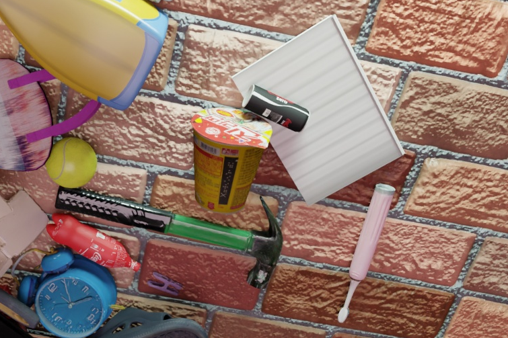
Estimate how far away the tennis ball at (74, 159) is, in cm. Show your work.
Edge pixels: (45, 162), (97, 162)
Actual span ≈ 6.6 cm
Apparent span = 97 - 45 = 52 px
Focal length ≈ 620 px
Depth = focal length × actual span / apparent span = 620 × 6.6 / 52 = 78.7 cm
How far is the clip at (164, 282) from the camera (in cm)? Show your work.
Edge pixels: (147, 279), (178, 294)
Actual span ≈ 5.1 cm
Apparent span = √((178 - 147)² + (294 - 279)²) = 34 px
Depth = focal length × actual span / apparent span = 620 × 5.1 / 34 = 93.0 cm
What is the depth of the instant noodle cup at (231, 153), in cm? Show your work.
Edge pixels: (231, 108), (231, 212)
Actual span ≈ 13.4 cm
Apparent span = 212 - 108 = 104 px
Depth = focal length × actual span / apparent span = 620 × 13.4 / 104 = 79.9 cm
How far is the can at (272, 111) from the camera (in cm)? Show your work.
Edge pixels: (250, 96), (306, 122)
Actual span ≈ 7.8 cm
Apparent span = √((306 - 250)² + (122 - 96)²) = 62 px
Depth = focal length × actual span / apparent span = 620 × 7.8 / 62 = 78.0 cm
